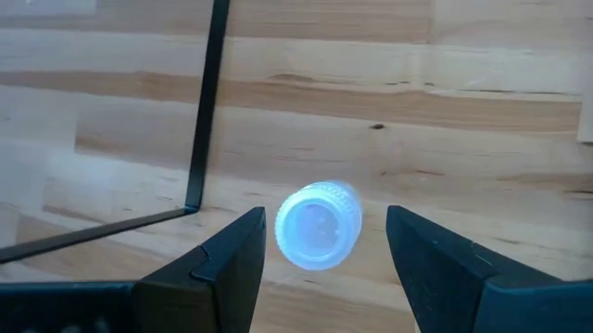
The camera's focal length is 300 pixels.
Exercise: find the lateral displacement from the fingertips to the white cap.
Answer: Left by 0.4 cm
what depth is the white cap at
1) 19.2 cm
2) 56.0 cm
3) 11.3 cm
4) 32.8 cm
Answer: 3) 11.3 cm
